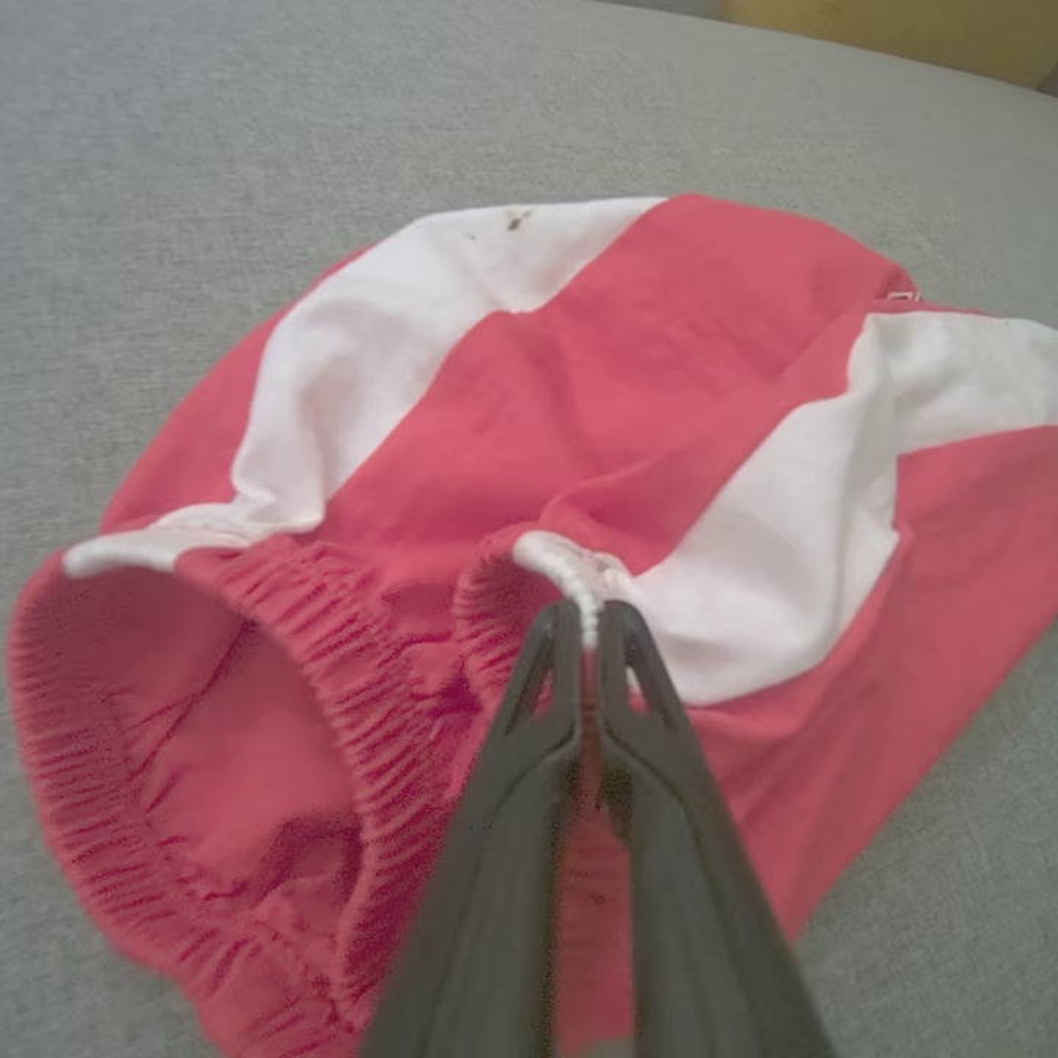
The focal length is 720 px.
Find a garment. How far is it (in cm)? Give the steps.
Position in the image: (642, 401)
Edges: (176, 979), (889, 263)
Apparent span = √((889 - 176)² + (979 - 263)²) = 1010 px
True span ≈ 21.7 cm
Distance from the camera = focal length · true span / apparent span = 720 · 21.7 / 1010 = 15.5 cm
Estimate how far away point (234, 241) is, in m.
0.188
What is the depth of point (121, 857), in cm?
11.9
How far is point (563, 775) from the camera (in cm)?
7.6
